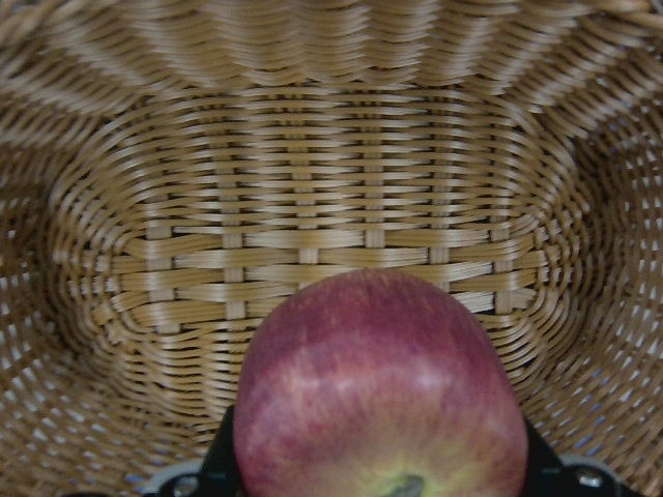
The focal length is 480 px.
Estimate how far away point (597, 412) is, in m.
0.231
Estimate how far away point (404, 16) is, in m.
0.173
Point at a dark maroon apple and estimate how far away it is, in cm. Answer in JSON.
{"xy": [376, 393], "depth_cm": 10.3}
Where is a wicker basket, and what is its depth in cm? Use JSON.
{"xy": [208, 157], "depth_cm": 21.5}
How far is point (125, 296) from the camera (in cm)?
22.5
